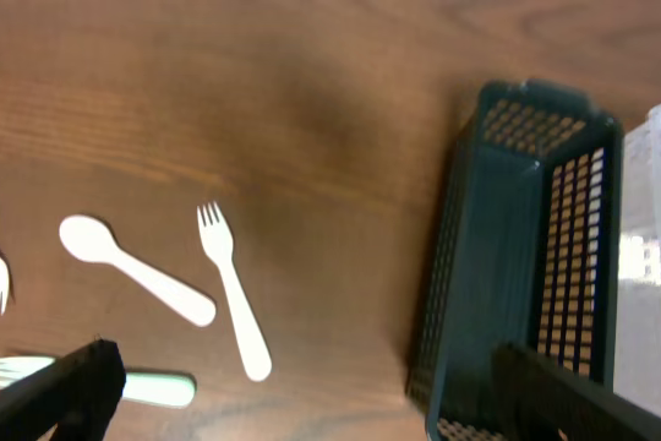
(1) Lateral shift needed to align the end effector with the spoon near (86, 237)?
Solution: 0.193 metres left
(2) Lateral shift needed to align the end effector with the fork near (214, 228)?
Solution: 0.080 metres left
(3) If we only count the gripper's forward direction, how far is the spoon near (86, 237) from the fingertips?
Solution: Roughly 0.238 metres
(4) If the gripper moves 0.38 metres in the direction it points, is it still short of the fork near (214, 228), or not? Reply YES or NO.
Solution: NO
